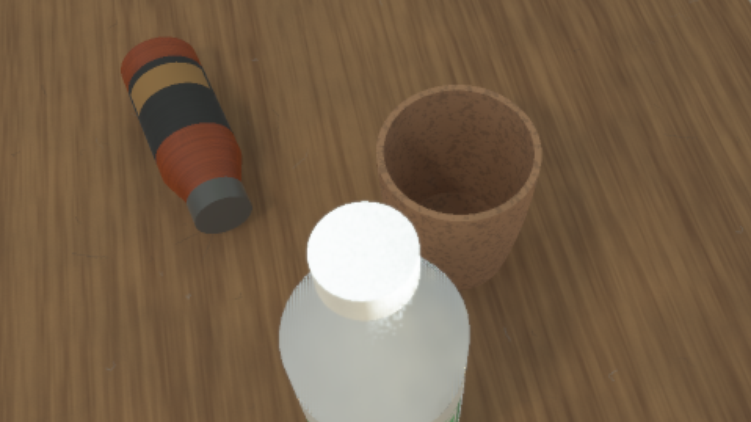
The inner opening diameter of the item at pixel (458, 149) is 6.6 centimetres.
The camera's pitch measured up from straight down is 31°.
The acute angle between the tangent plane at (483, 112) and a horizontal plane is 89°.
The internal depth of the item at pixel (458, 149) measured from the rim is 7.8 centimetres.
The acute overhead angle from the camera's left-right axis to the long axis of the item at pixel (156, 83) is 66°.
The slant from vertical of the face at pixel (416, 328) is 26°.
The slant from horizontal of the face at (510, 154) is 86°.
